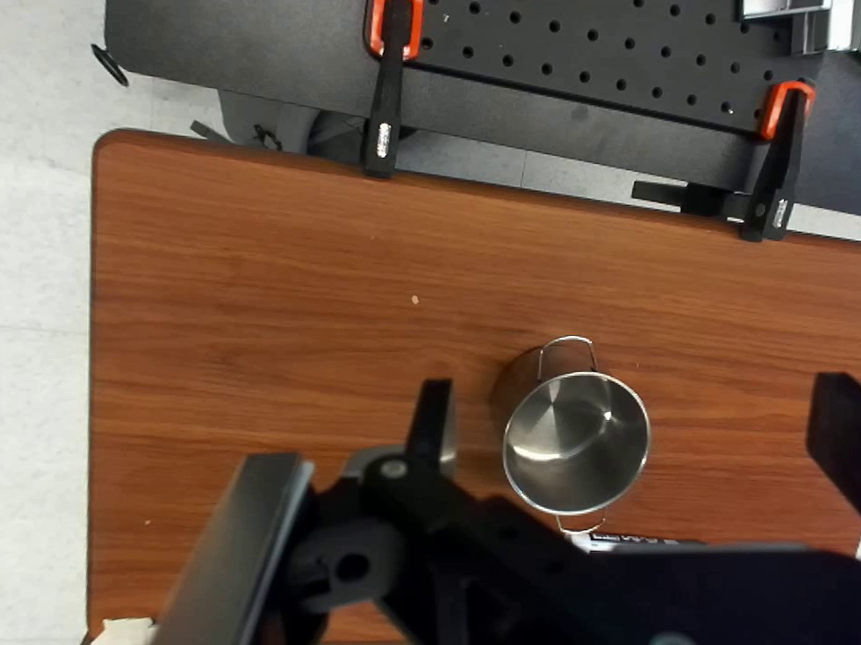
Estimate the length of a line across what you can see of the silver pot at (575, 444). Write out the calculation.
Real size ≈ 11.5 cm
Opposite edges: (508, 366), (621, 495)
Size in the image = √((621 − 508)² + (495 − 366)²) = 171 px
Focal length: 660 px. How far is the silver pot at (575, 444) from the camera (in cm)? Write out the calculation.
Depth = focal length × real size / size in the image = 660 × 11.5 / 171 = 44.4 cm
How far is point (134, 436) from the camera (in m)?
0.432
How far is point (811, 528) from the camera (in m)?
0.560
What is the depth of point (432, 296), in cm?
44.1
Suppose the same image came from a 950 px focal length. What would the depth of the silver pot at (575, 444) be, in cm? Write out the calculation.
Depth = focal length × real size / size in the image = 950 × 11.5 / 171 = 63.9 cm
